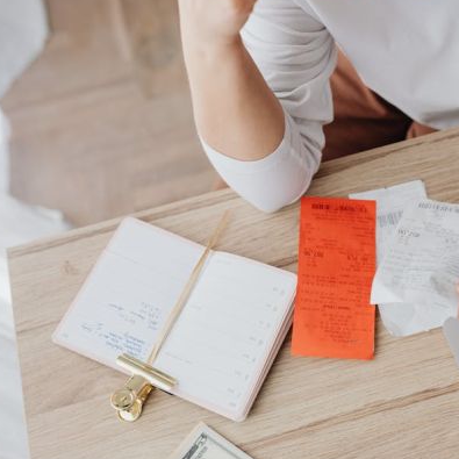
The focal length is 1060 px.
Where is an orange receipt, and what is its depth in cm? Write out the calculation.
Position in the image: (335, 279)
Endpoints: (332, 357), (338, 199)
Span in pixels = √((338 - 332)² + (357 - 199)²) = 158 px
Actual span ≈ 15.4 cm
Distance from the camera = focal length · actual span / span in pixels = 1060 · 15.4 / 158 = 103.3 cm
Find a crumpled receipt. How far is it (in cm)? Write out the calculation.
Position in the image: (384, 232)
Endpoints: (391, 187), (400, 335)
Span in pixels = √((400 - 391)² + (335 - 187)²) = 148 px
Actual span ≈ 14.8 cm
Distance from the camera = focal length · actual span / span in pixels = 1060 · 14.8 / 148 = 106.0 cm
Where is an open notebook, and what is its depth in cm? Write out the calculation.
Position in the image: (203, 327)
Endpoints: (85, 285), (278, 345)
Span in pixels = √((278 - 85)² + (345 - 285)²) = 202 px
Actual span ≈ 19.5 cm
Distance from the camera = focal length · actual span / span in pixels = 1060 · 19.5 / 202 = 102.3 cm
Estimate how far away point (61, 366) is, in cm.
100.8
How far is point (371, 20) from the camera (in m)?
1.05
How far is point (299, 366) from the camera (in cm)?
100.5
